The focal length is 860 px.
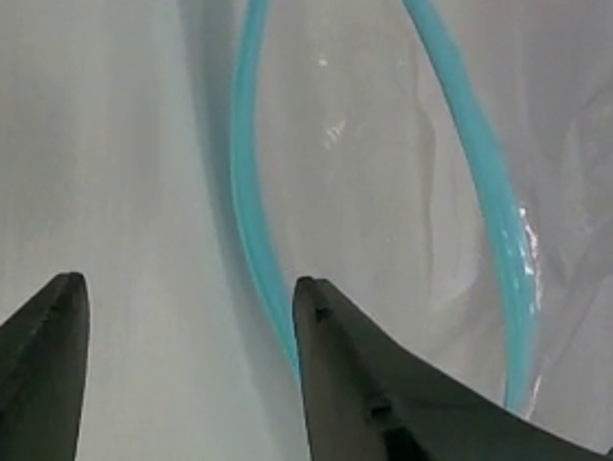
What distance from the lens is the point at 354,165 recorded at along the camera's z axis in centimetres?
27.0

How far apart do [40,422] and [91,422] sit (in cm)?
9.6

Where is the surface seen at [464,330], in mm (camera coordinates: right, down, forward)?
(65, 42, 373)

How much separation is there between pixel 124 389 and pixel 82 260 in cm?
3.8

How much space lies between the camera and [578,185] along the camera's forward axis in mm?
458

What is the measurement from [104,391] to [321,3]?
12.0cm

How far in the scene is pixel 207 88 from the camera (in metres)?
0.204

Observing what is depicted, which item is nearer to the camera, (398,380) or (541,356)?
(398,380)

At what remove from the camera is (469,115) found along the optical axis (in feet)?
0.579

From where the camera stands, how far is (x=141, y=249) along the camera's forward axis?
19.7cm

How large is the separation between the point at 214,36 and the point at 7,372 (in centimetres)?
12.4

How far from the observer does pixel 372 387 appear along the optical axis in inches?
3.82

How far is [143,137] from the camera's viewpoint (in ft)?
0.624

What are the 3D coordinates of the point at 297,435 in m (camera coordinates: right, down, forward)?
(-0.004, 0.065, 0.275)

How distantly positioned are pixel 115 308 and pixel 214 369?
46 millimetres

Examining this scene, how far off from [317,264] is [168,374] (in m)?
0.067

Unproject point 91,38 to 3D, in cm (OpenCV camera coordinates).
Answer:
(-4.4, -4.0, 17.1)

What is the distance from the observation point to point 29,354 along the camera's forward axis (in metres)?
0.102

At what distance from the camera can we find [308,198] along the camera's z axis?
0.252m
